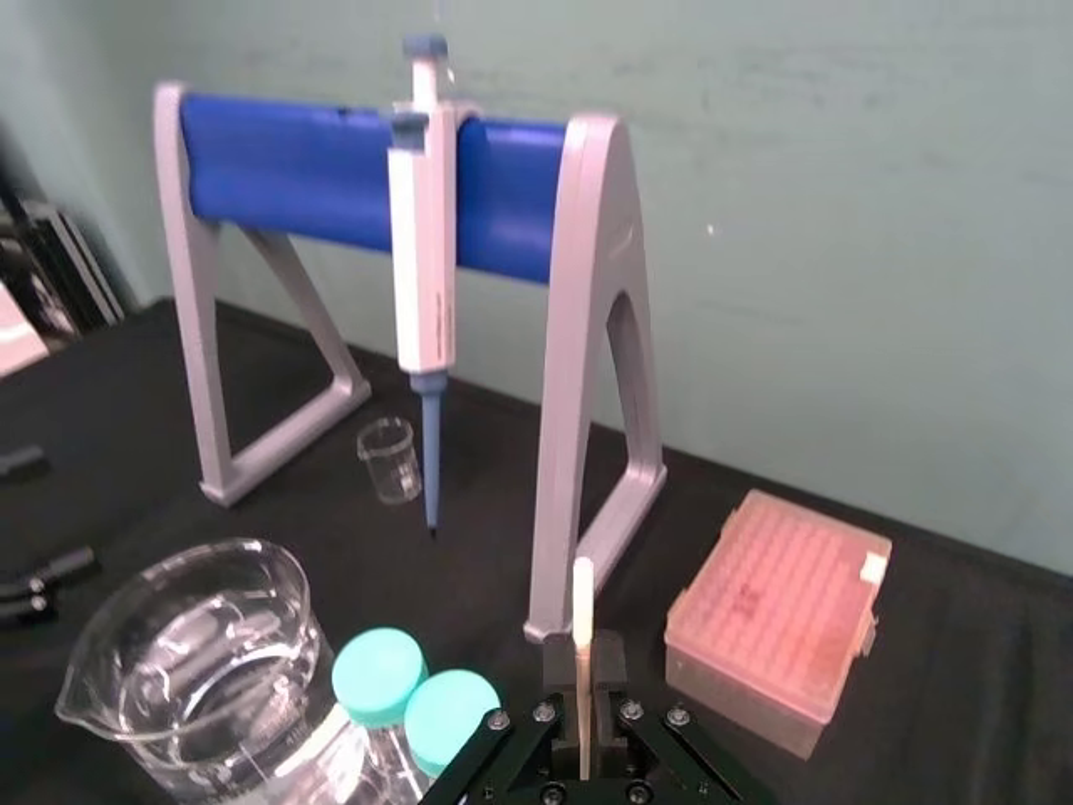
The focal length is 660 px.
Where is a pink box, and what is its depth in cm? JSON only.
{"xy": [780, 612], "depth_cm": 33.7}
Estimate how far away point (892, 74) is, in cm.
53.5
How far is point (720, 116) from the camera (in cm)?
62.3
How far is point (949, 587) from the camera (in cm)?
39.9
